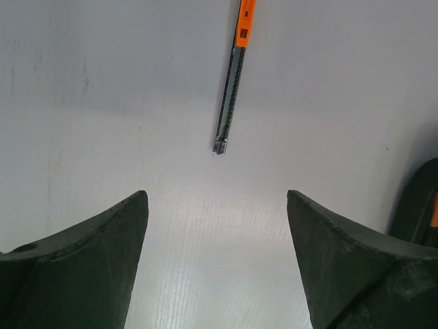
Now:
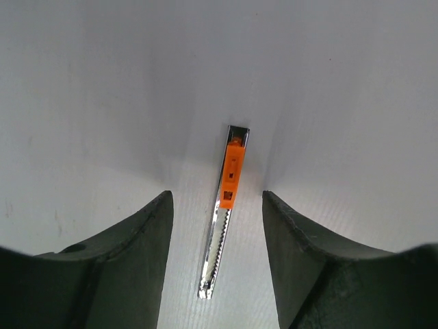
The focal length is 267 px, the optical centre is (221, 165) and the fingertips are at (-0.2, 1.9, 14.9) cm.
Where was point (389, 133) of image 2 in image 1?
out of view
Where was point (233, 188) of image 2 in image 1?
[247, 25]
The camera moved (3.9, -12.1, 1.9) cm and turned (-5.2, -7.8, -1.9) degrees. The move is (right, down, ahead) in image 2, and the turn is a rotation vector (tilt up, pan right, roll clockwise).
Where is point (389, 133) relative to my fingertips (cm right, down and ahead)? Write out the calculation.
In image 1: out of view, so can't triangulate
Estimated depth ≈ 13.6 cm
Right of the camera = (x - centre x) × depth / focal length = (389 - 221) × 13.6 / 267 = 8.6 cm
Down from the camera = (y - centre y) × depth / focal length = (133 - 165) × 13.6 / 267 = -1.6 cm
From the fingertips = (right, down, depth) - fingertips = (8.6, -1.6, 13.6) - (-0.2, 1.9, 14.9) = (8.8, -3.5, -1.3) cm
Would closing now pinch that exact spot? no
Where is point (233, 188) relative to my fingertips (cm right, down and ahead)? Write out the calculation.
In image 1: (247, 25)
Lens distortion: small
Corrected for the turn = (247, 25) rotated by (5.2, 7.8, 1.9) degrees = (292, -10)
Shift in y = -10 - 188 = -198 px
Pixels from centre = -10 - 165 = -175 px
Depth = (focal length × move down - pixels from centre × move ahead) / shift = (267 × (-12.1) - (-175) × 1.9) / (-198) = (-3230.7 - (-332.5)) / (-198) = -2898.2 / (-198) = 14.6 cm
Right of the camera = (x - centre x) × depth / focal length = (233 - 221) × 14.6 / 267 = 0.7 cm
Down from the camera = (y - centre y) × depth / focal length = (188 - 165) × 14.6 / 267 = 1.3 cm
From the fingertips = (right, down, depth) - fingertips = (0.7, 1.3, 14.6) - (-0.2, 1.9, 14.9) = (0.9, -0.6, -0.3) cm
Would closing now pinch that exact spot? yes
